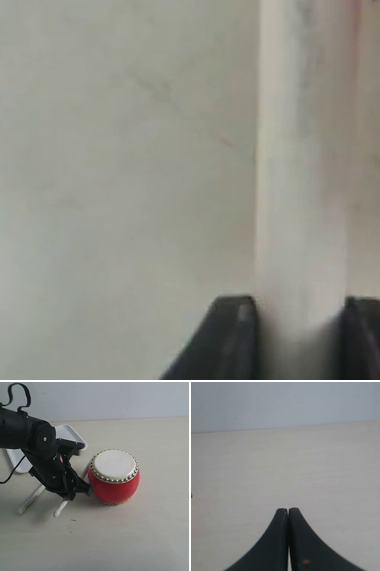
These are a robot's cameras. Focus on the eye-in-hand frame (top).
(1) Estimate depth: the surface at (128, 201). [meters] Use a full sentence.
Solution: The distance between the lens and the surface at (128, 201) is 0.154 meters.
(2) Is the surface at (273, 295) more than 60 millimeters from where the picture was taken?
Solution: Yes.
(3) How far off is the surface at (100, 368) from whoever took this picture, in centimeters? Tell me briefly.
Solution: The surface at (100, 368) sits 16.2 centimeters from the camera.
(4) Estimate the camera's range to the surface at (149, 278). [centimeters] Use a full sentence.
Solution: The z-distance from the camera to the surface at (149, 278) is 15.7 centimeters.
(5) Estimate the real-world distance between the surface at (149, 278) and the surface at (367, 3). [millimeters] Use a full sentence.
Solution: In the real scene, the surface at (149, 278) and the surface at (367, 3) are separated by 72 millimeters, point to point.
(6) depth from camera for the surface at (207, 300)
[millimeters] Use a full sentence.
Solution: Relative to the camera, the surface at (207, 300) sits at a depth of 157 millimeters.
